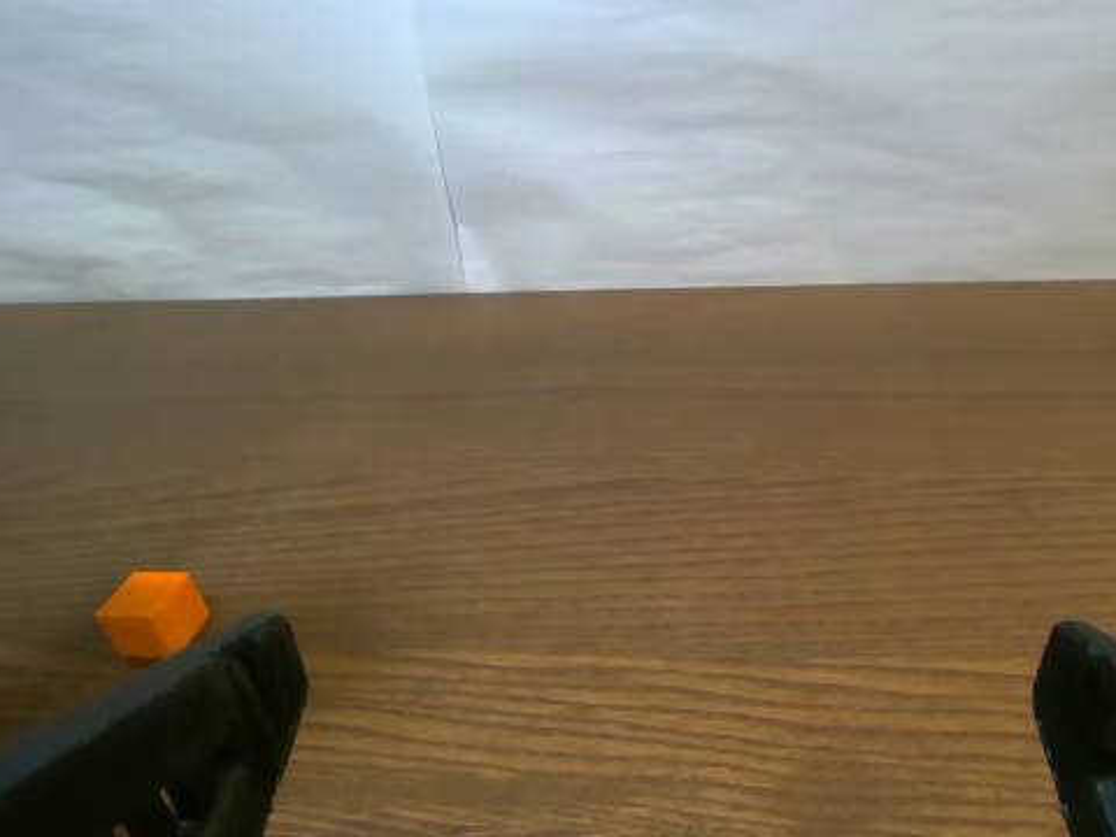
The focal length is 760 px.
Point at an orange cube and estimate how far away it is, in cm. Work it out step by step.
Location: (154, 612)
Edge pixels: (118, 651), (192, 577)
Apparent size = √((192 − 118)² + (651 − 577)²) = 105 px
True size ≈ 4.2 cm
Depth = focal length × true size ÷ apparent size = 760 × 4.2 ÷ 105 = 30.4 cm
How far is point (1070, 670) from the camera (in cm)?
9.1
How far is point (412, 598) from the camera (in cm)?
35.0
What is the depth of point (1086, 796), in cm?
8.8
